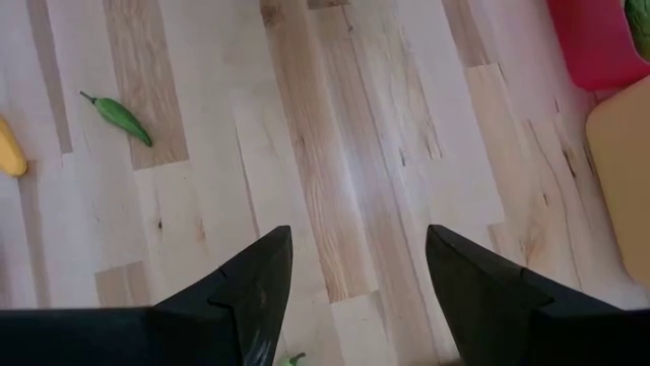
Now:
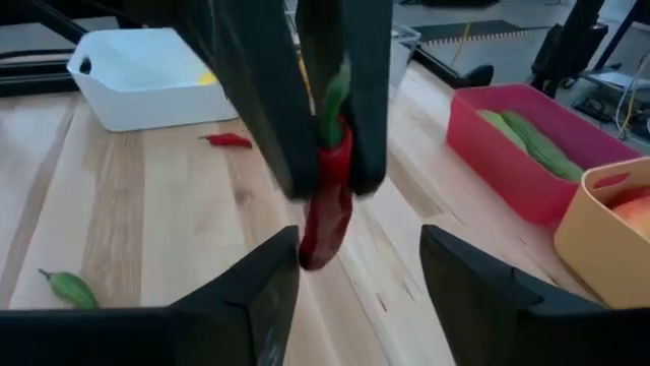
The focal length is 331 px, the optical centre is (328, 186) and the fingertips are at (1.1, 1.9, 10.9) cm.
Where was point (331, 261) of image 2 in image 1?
[362, 110]
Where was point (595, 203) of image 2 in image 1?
out of view
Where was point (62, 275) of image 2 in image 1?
[105, 100]
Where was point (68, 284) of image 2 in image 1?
[114, 113]
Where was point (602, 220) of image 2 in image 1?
out of view
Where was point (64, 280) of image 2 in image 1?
[108, 108]
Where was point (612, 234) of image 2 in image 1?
out of view
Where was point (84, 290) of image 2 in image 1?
[131, 120]
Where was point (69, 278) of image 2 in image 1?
[112, 105]
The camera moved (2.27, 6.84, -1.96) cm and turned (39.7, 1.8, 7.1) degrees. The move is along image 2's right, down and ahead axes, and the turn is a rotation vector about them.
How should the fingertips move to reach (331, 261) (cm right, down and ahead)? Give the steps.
Match in image 1: (362, 110)
Lens distortion: small
With the camera's turn undone = (362, 110) rotated by (-39.7, -1.8, -7.1) degrees = (359, 349)
Shift in y = 349 - 261 = 88 px
Pixels from centre = 349 - 186 = 163 px
Depth = (focal length * move down - pixels from centre * move ahead) / shift = (331 * 6.84 - 163 * (-1.96)) / 88 = (2264.04 - (-319.48)) / 88 = 2583.52 / 88 = 29.4 cm
Right of the camera = (x - centre x) * depth / focal length = (331 - 328) * 29.4 / 331 = 0.3 cm
Down from the camera = (y - centre y) * depth / focal length = (261 - 186) * 29.4 / 331 = 6.7 cm
Offset = (right, down, depth) - fingertips = (0.3, 6.7, 29.4) - (1.1, 1.9, 10.9) = (-0.8, 4.8, 18.5) cm
Between the fingers? no
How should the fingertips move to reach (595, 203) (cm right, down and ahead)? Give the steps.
Match in image 1: out of view, so can't triangulate
Depth ≈ 26.4 cm
Right of the camera ≈ 21.6 cm
Down from the camera ≈ 1.4 cm
Offset = (right, down, depth) - fingertips = (21.6, 1.4, 26.4) - (1.1, 1.9, 10.9) = (20.5, -0.5, 15.5) cm
Between the fingers? no
